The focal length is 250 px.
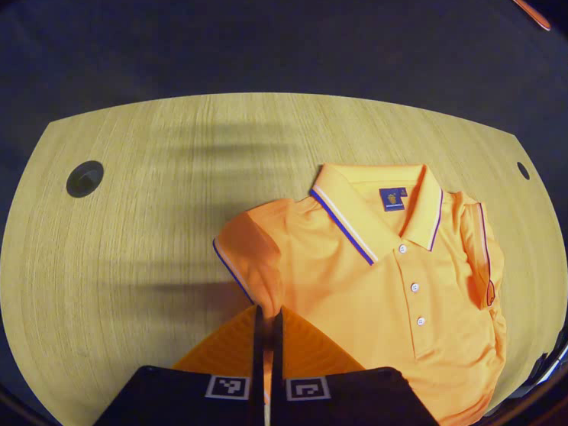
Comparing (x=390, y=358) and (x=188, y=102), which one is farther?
(x=188, y=102)

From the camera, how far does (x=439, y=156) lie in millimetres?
349

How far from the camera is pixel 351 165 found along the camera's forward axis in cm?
29.1

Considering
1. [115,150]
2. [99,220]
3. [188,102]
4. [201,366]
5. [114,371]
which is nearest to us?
[201,366]

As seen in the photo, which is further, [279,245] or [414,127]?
[414,127]

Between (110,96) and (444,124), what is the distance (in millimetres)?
635

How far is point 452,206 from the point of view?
29.1 cm

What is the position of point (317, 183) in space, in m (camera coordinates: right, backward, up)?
(0.038, -0.271, 0.037)

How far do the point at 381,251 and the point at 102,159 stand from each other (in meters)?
0.376

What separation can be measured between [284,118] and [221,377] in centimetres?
34.5

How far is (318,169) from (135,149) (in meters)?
0.245

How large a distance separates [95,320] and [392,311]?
31.1cm

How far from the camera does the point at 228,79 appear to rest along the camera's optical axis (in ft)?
1.004

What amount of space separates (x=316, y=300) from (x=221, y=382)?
161mm

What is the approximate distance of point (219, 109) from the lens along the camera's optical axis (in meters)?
0.323

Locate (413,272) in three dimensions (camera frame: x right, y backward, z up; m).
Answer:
(0.145, -0.238, -0.076)

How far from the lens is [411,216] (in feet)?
0.877

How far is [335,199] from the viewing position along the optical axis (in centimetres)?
26.2

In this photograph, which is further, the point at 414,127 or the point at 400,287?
the point at 414,127

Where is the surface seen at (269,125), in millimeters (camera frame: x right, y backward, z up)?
(-18, -319, 138)

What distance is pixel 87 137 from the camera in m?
0.275

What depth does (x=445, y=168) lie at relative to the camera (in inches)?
13.34

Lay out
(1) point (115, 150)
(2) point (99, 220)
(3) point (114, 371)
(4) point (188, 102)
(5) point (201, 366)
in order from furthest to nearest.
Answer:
(4) point (188, 102) > (1) point (115, 150) > (2) point (99, 220) > (3) point (114, 371) > (5) point (201, 366)
